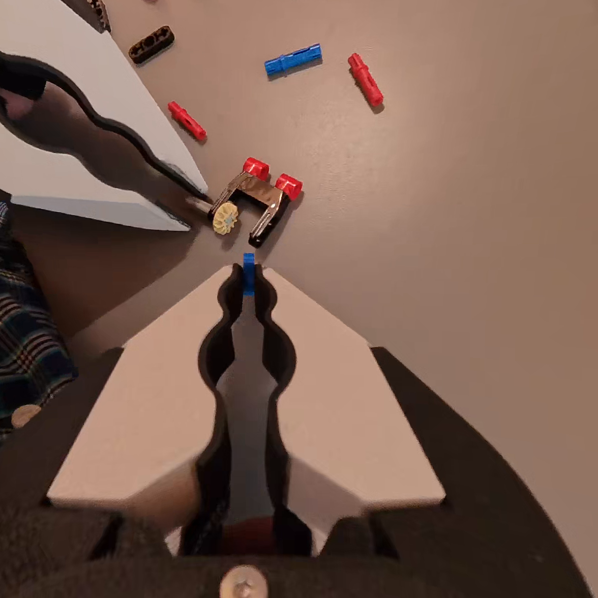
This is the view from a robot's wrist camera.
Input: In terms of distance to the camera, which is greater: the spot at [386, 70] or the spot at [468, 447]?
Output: spot at [386, 70]
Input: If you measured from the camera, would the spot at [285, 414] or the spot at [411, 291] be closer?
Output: spot at [285, 414]
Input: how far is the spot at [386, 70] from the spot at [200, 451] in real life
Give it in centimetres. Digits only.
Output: 16.4
